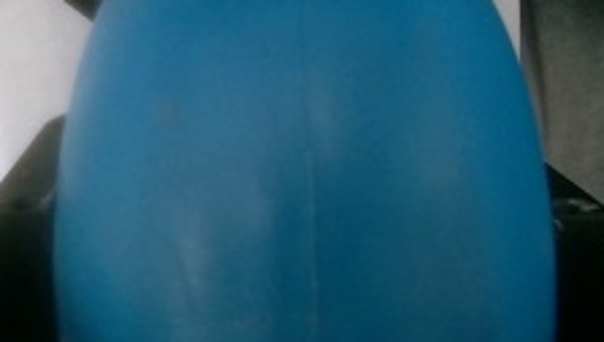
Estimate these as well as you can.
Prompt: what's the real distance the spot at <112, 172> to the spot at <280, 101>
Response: 0.021 m

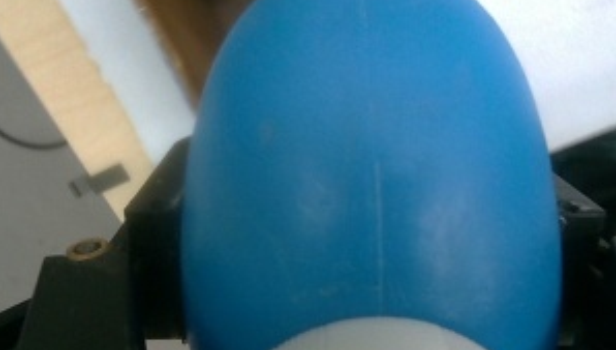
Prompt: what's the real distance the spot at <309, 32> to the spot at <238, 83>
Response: 0.014 m

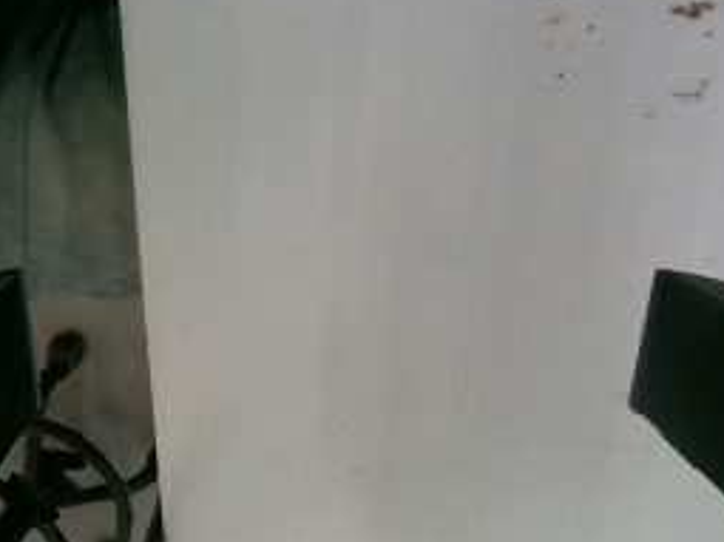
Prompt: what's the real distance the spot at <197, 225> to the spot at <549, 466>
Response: 0.202 m

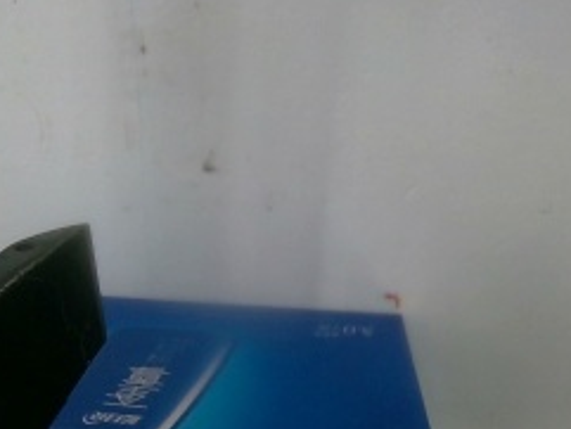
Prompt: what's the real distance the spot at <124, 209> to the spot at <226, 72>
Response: 0.104 m

